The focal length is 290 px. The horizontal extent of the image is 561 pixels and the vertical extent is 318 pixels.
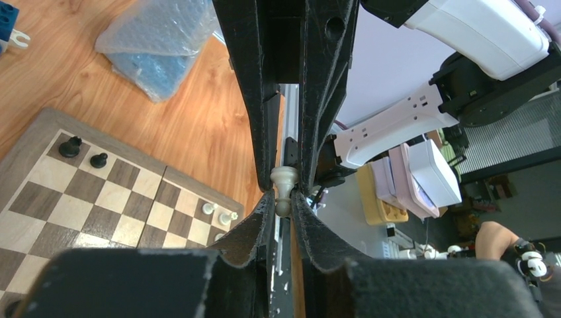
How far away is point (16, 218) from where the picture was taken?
255 mm

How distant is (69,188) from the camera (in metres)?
0.293

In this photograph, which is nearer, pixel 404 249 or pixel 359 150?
pixel 359 150

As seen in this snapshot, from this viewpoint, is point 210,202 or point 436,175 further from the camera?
point 436,175

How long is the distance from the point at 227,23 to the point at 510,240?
1320 millimetres

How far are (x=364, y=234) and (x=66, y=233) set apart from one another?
2.286ft

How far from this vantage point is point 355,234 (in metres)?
0.765

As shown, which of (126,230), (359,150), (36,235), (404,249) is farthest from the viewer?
(404,249)

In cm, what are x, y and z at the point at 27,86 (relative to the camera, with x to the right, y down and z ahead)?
(-29.0, -8.5, 31.8)

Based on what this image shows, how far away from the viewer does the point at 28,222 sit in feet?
0.854

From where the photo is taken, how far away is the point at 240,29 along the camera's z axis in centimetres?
12.8

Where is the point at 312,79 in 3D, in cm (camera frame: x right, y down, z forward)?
(1.2, -3.8, 13.0)

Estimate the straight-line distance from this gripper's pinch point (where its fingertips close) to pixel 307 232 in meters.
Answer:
0.061

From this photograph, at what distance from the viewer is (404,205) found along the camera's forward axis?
0.793 meters

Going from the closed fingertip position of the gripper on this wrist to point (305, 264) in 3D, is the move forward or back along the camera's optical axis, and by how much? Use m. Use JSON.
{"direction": "back", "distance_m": 0.090}

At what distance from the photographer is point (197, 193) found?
1.343ft

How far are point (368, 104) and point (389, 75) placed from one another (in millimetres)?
119

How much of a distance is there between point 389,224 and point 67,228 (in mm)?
877

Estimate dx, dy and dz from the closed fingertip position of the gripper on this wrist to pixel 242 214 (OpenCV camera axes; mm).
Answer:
(-68, 68, 313)

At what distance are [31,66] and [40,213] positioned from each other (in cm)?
18.0

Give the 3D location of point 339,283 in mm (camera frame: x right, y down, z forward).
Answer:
(7, 17, 40)

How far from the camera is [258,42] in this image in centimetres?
12.9

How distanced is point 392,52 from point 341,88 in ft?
2.076

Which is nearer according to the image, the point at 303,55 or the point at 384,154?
the point at 303,55

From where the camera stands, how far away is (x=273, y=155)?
154mm

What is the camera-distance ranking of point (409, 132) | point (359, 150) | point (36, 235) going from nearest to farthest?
point (36, 235) < point (409, 132) < point (359, 150)

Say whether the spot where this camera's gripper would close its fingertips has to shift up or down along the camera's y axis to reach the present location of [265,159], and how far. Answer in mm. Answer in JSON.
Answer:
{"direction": "up", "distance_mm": 19}
